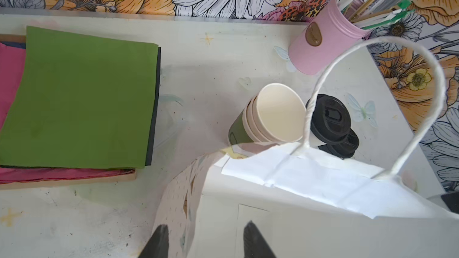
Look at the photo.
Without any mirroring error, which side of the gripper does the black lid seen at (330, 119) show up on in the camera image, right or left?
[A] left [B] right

B

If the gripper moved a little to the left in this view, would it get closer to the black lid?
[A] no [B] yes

A

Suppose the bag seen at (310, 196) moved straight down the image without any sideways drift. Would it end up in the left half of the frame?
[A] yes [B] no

B

